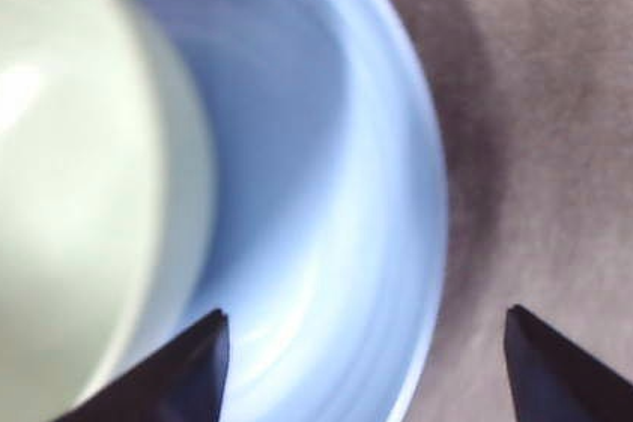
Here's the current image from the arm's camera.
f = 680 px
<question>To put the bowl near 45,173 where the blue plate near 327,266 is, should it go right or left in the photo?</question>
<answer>right</answer>
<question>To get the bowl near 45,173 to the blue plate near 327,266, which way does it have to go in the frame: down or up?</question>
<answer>down</answer>
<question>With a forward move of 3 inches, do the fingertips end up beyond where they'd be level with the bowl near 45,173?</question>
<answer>no</answer>
